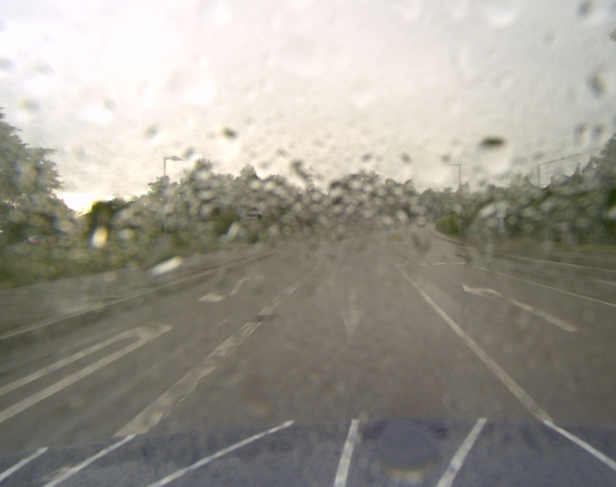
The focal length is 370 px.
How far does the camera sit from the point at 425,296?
854cm

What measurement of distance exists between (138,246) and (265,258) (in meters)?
5.83

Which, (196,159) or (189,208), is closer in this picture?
(189,208)

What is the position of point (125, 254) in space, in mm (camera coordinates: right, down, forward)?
(-6898, 376, 15641)

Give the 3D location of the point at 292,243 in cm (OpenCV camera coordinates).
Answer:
(-108, -4, 3334)

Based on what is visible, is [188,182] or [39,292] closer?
[39,292]

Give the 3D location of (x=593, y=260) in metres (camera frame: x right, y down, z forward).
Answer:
(11.46, 0.68, 13.57)

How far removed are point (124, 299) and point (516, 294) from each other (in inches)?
347

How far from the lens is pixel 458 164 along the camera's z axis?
38.9 m

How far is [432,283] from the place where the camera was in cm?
1058

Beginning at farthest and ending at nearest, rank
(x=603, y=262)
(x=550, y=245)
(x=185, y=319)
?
(x=550, y=245) → (x=603, y=262) → (x=185, y=319)

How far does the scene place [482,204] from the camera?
106 ft

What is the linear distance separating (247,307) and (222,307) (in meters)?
0.52

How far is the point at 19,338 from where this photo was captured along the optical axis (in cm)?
595

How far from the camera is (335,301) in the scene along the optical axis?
8.63m

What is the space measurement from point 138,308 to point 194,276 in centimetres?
410

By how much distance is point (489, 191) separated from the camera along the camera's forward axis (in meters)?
35.4

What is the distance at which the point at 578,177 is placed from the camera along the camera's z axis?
86.4 feet

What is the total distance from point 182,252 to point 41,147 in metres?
14.7

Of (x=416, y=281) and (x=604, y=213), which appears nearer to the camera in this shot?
(x=416, y=281)

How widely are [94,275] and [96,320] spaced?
6.25m

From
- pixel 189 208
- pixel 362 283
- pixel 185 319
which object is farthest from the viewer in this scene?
pixel 189 208

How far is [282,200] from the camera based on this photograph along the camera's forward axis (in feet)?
200
